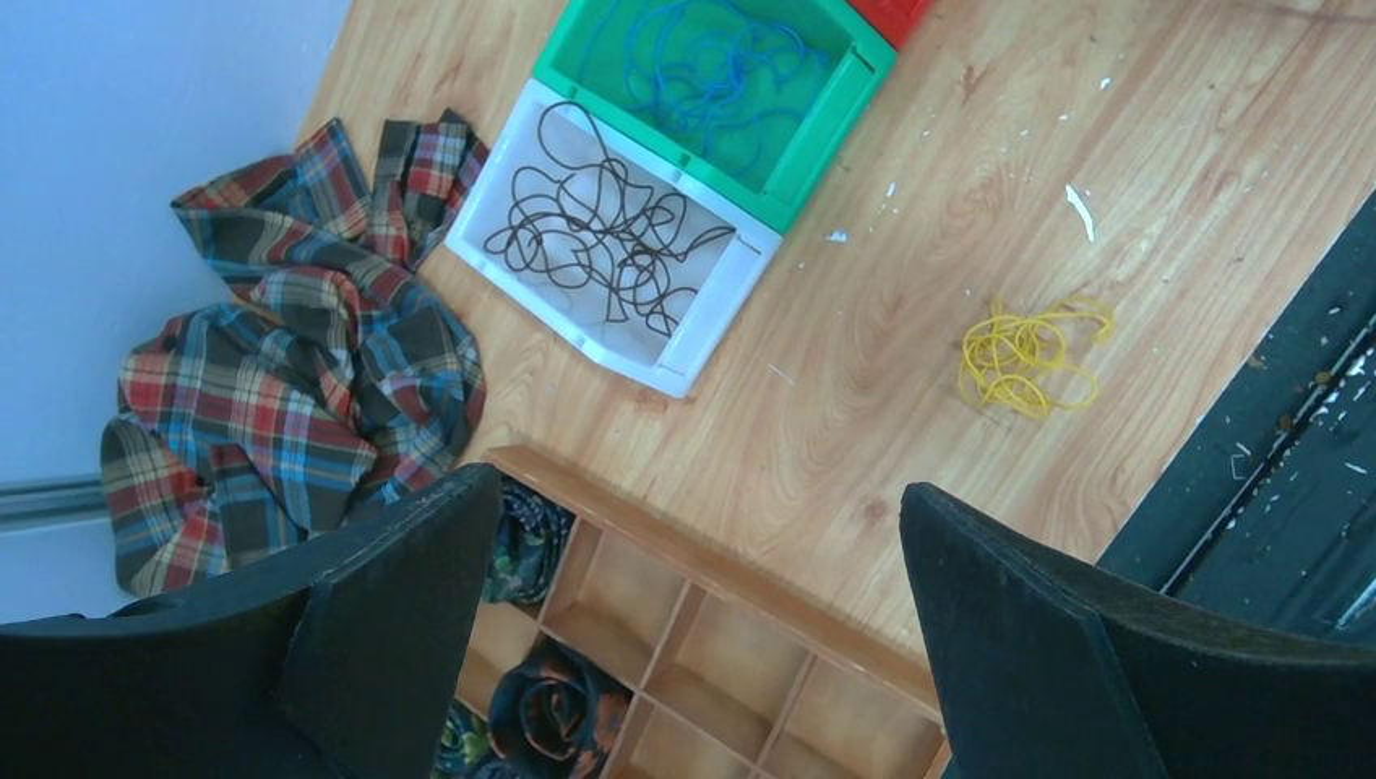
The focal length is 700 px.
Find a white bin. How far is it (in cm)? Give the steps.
Position in the image: (619, 328)
Edges: (482, 170), (729, 323)
Size in pixels = √((729 - 482)² + (323 - 170)²) = 291 px
True size ≈ 18.5 cm
Distance = focal length · true size / size in pixels = 700 · 18.5 / 291 = 44.5 cm
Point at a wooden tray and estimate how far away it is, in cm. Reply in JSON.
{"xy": [766, 698], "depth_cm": 45.9}
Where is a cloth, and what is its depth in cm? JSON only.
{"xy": [299, 414], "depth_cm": 54.1}
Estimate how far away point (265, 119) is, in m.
0.588
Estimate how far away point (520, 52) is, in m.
0.529
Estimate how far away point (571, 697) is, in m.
0.457
